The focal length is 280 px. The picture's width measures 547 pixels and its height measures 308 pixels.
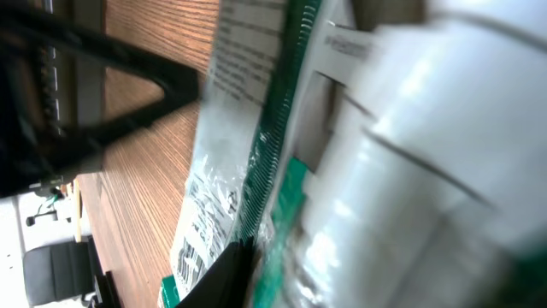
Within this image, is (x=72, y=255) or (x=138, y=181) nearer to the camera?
(x=138, y=181)

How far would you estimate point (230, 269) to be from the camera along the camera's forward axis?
73mm

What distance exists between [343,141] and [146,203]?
0.210 m

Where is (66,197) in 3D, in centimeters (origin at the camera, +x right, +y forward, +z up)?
(-140.5, 188.5, -30.1)

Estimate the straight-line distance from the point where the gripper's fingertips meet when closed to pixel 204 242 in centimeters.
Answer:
6.8

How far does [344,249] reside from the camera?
0.082m

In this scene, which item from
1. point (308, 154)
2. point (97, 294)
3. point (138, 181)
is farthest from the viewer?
point (97, 294)

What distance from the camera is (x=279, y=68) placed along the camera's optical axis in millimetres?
98

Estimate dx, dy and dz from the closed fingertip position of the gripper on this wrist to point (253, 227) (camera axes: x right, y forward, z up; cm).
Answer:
(-0.7, 2.2, 0.4)

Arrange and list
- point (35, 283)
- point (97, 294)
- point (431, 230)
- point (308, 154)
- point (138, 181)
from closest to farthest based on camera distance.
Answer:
point (431, 230), point (308, 154), point (138, 181), point (97, 294), point (35, 283)

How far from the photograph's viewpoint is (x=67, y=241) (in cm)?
203.7

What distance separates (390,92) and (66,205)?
2.365 meters

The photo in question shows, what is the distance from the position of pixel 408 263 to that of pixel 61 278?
2.571 meters

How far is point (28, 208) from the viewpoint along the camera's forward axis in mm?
1901

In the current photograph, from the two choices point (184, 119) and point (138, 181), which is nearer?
point (184, 119)

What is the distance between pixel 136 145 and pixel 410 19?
245 millimetres

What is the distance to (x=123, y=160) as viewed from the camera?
11.54 inches

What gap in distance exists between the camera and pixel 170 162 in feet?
0.622

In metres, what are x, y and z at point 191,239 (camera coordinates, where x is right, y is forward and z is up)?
(-0.047, 0.165, -0.051)

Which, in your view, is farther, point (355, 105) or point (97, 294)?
point (97, 294)

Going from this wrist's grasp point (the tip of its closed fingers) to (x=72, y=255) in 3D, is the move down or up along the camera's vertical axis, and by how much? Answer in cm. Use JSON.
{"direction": "down", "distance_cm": 71.9}

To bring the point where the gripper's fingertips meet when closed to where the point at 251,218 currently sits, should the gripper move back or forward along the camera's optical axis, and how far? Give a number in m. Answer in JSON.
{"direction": "forward", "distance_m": 0.023}

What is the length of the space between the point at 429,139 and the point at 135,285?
330mm

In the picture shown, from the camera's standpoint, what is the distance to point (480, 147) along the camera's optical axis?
0.054 meters

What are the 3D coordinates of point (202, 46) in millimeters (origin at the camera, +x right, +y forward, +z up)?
(-35, 142, 55)

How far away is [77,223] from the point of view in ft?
6.215

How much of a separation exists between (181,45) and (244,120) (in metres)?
0.078
